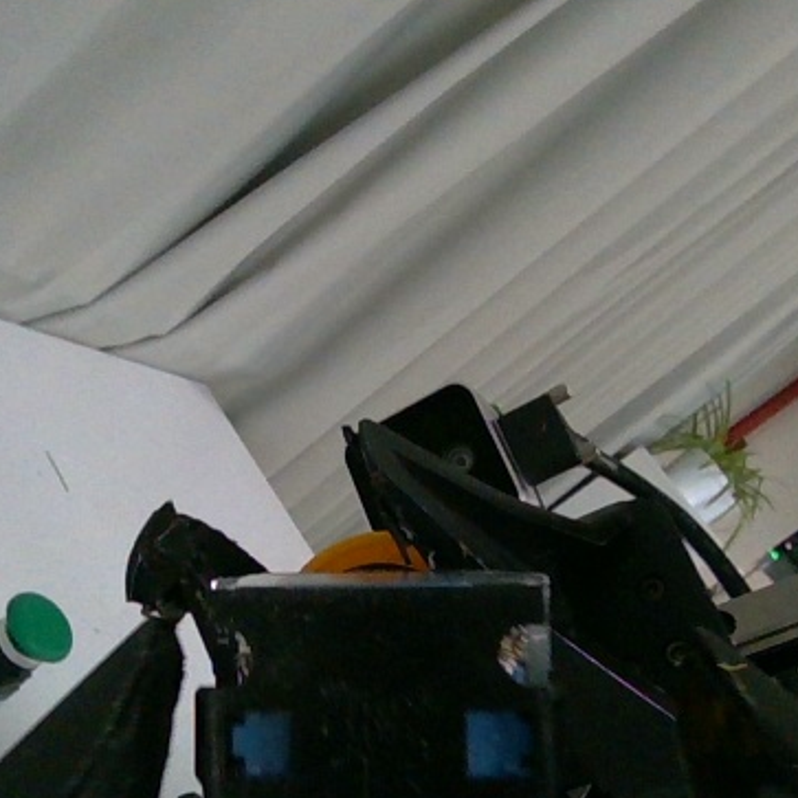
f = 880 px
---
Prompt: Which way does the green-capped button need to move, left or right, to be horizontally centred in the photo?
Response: Right.

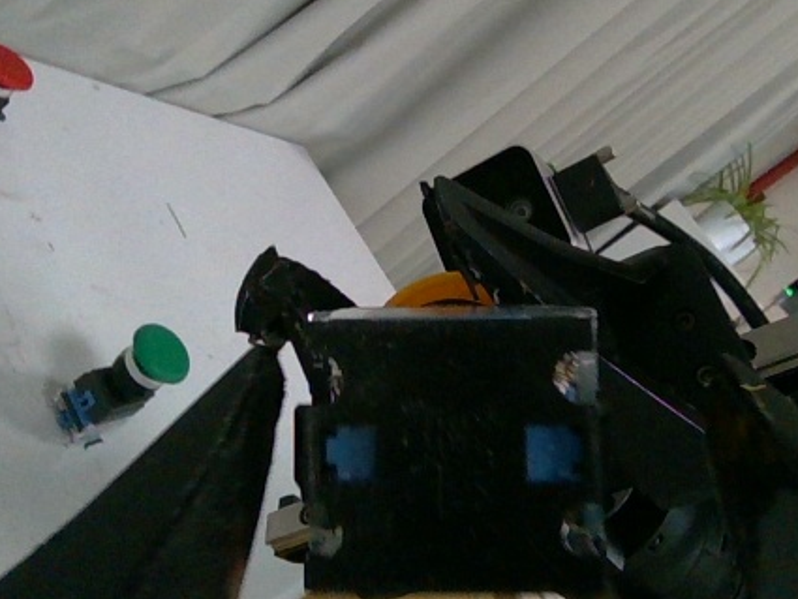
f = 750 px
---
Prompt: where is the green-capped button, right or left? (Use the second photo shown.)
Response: Left.

